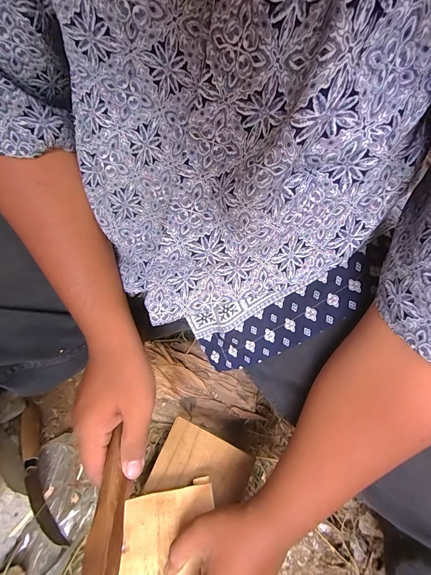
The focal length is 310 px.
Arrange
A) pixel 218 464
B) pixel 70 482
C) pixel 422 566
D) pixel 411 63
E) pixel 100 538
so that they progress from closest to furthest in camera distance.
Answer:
1. pixel 411 63
2. pixel 100 538
3. pixel 422 566
4. pixel 218 464
5. pixel 70 482

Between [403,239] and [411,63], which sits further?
[403,239]

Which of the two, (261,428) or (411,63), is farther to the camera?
(261,428)

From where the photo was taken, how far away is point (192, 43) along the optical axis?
17.7cm

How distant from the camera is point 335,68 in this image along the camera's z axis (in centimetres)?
13.9

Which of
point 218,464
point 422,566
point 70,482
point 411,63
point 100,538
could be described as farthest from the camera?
point 70,482

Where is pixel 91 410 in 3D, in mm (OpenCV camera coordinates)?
(-107, 107, 265)

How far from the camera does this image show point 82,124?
0.836 feet

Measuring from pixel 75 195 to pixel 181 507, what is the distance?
357 millimetres

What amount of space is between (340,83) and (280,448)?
0.458 metres

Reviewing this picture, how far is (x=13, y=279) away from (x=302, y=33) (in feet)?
1.015

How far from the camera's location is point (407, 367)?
0.206 m

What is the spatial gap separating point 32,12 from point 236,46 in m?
0.139

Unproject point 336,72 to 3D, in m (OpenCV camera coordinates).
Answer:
(0.056, -0.098, 0.140)

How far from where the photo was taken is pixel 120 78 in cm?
20.2

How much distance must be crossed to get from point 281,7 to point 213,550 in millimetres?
403

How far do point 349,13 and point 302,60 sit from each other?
3.1 cm

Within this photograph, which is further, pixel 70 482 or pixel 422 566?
pixel 70 482

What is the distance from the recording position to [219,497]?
37.5 cm

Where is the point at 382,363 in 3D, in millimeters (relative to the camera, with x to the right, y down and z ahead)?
(119, 54, 218)

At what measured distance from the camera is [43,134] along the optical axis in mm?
238

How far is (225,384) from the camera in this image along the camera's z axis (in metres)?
0.495

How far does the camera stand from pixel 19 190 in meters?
0.249
